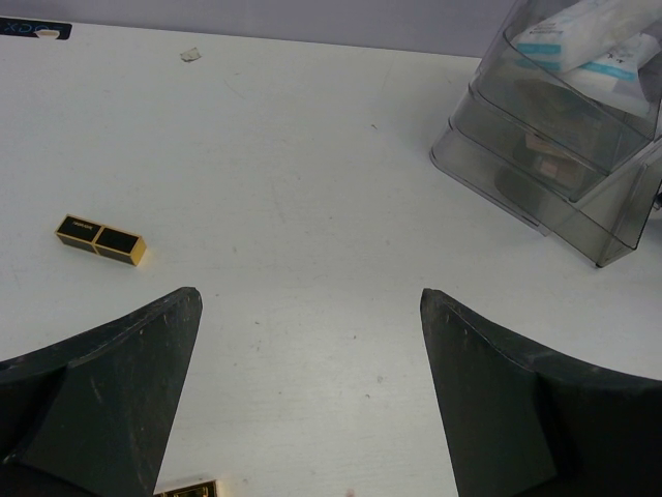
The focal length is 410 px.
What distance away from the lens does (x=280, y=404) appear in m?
0.353

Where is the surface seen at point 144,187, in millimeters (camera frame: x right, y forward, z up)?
(-193, 435, 69)

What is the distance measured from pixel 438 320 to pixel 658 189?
0.474 meters

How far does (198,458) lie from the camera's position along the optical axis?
322mm

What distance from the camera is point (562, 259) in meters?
0.487

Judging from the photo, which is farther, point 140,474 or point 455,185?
point 455,185

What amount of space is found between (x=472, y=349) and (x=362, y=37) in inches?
24.44

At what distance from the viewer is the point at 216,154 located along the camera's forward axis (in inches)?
18.60

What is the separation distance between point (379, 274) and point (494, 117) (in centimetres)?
21.0

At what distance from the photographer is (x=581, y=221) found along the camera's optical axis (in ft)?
1.554

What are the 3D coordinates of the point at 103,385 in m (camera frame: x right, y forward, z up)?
(-0.048, 0.088, -0.029)

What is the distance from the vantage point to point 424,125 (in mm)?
559

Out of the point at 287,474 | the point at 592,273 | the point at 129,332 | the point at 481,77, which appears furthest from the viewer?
the point at 592,273

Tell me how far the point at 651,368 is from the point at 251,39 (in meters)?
0.649

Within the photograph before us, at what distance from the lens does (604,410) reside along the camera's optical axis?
0.167 ft

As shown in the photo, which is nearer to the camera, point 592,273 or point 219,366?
point 219,366

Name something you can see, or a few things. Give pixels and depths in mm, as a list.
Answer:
- black-gold tube (100,239): 374 mm

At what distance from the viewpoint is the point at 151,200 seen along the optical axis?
0.428 m
